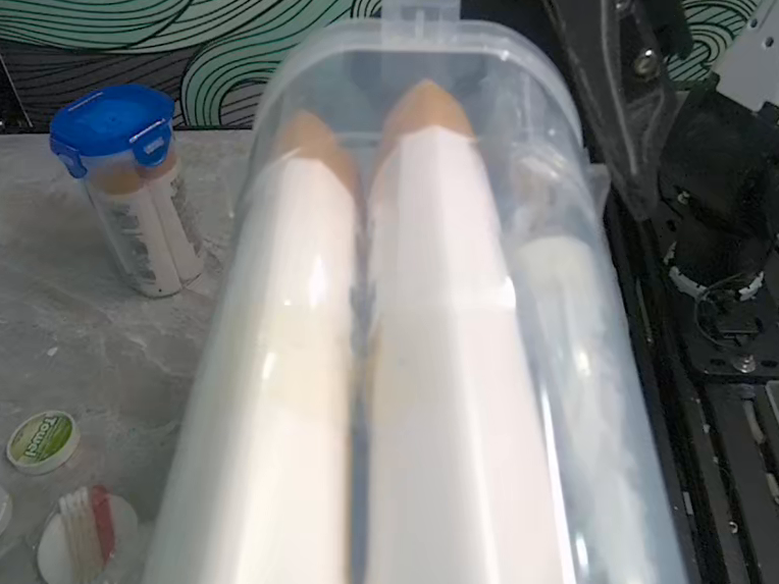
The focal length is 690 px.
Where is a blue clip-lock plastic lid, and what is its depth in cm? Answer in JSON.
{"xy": [119, 121], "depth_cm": 50.0}
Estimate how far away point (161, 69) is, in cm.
81.8
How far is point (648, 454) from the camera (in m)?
0.085
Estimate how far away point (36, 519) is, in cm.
44.8
